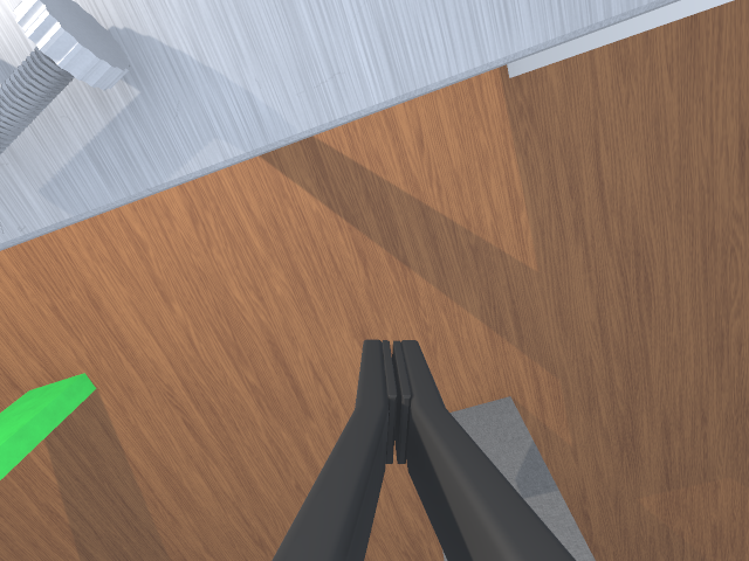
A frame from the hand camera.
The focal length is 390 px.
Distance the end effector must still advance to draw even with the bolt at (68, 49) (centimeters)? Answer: approx. 3.5 cm
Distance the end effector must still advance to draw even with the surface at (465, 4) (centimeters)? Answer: approx. 5.8 cm
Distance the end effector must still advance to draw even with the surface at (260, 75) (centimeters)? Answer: approx. 6.1 cm
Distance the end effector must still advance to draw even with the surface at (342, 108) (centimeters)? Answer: approx. 6.1 cm
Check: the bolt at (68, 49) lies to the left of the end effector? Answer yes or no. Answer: yes
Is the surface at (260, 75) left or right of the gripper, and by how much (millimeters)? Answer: left 44 mm
